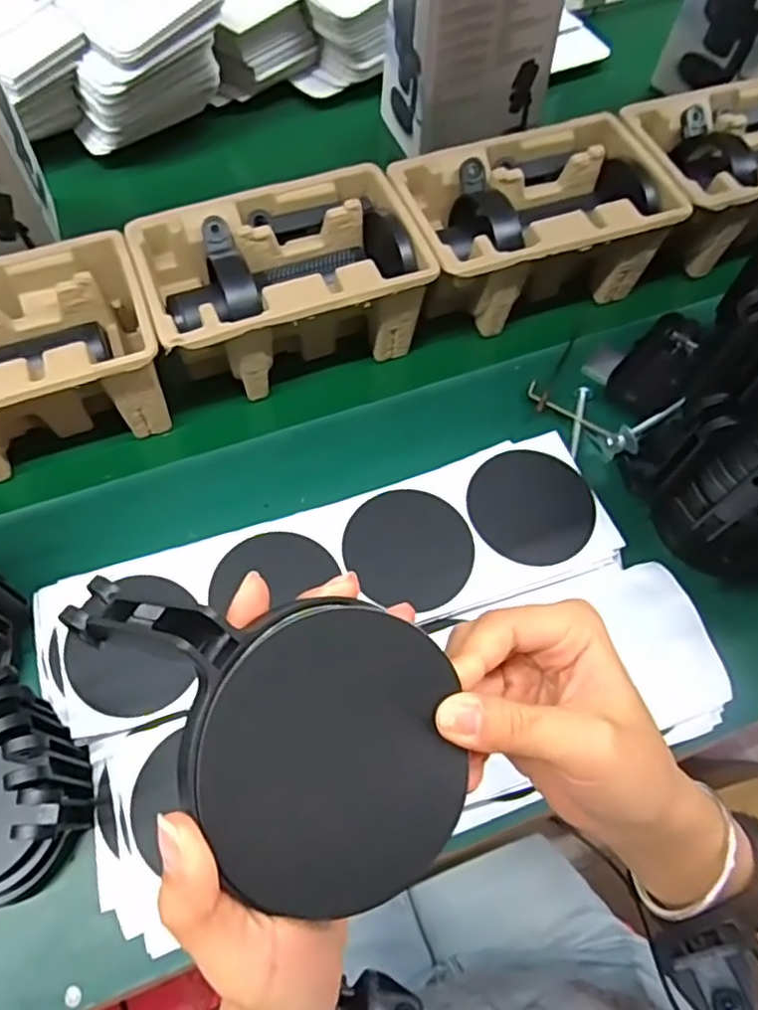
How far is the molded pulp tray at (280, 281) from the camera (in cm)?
57.4
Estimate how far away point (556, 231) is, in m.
0.550
